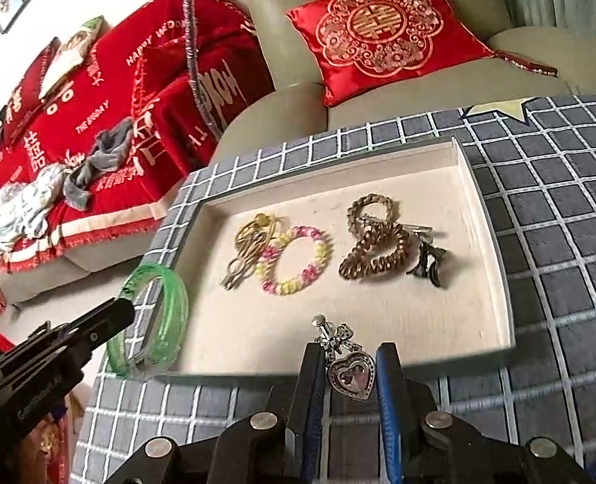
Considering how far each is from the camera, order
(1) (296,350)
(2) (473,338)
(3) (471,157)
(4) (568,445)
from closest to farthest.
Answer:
(4) (568,445) < (2) (473,338) < (1) (296,350) < (3) (471,157)

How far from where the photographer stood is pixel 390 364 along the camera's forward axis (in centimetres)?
9.7

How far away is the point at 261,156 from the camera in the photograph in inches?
18.79

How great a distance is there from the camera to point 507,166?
0.280m

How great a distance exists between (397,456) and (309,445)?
2.0cm

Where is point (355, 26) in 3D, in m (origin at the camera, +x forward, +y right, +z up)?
(0.720, 0.120, 0.526)

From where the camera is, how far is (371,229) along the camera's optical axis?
0.938 feet

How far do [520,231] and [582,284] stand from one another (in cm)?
6.8

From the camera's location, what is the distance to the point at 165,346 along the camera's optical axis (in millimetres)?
170

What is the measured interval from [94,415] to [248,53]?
129.2 cm

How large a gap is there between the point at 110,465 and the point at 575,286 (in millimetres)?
430

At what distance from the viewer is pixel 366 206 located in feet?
1.035

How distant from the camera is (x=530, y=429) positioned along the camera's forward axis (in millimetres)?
143

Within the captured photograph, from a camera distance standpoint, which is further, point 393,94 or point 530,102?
point 393,94

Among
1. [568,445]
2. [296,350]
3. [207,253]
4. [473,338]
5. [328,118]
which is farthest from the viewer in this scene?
[328,118]

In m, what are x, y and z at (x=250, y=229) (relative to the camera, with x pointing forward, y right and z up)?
(0.357, -0.049, 0.013)

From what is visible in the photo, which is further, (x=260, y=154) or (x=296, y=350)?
(x=260, y=154)

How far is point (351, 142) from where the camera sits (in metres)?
0.411

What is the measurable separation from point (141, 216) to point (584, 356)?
1.141 metres

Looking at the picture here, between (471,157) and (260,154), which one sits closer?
(471,157)

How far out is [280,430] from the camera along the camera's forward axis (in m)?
0.074

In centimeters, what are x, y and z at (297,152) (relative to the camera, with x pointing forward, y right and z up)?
(44.6, -0.2, 11.7)

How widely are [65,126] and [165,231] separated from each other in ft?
5.479
